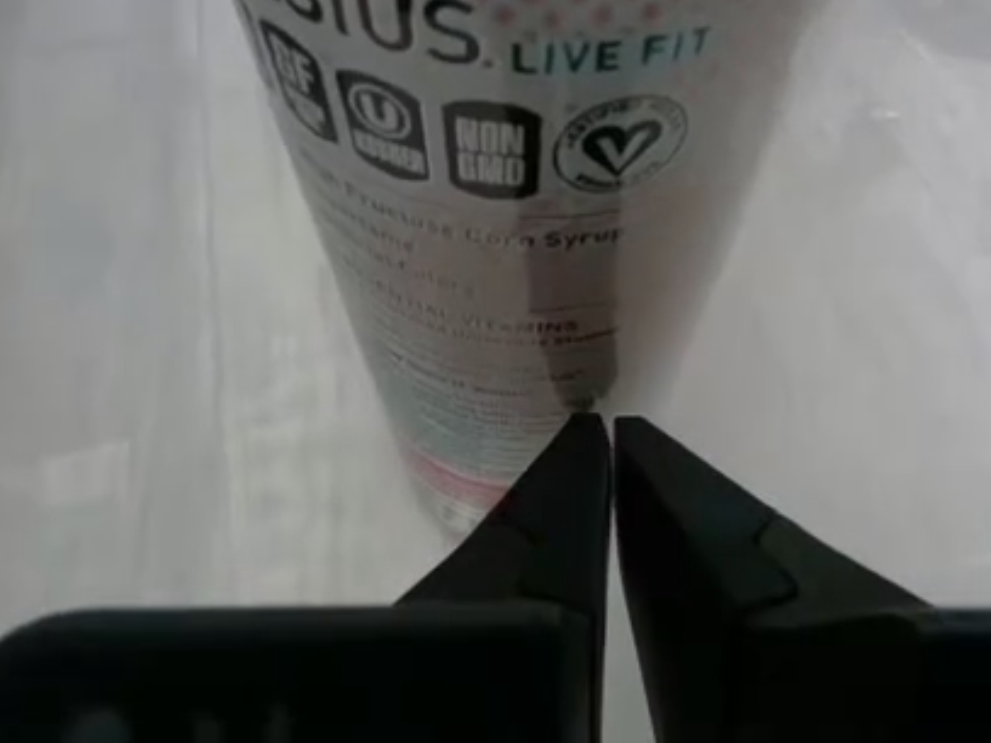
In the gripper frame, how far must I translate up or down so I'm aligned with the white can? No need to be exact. up 2 inches
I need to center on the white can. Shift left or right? left
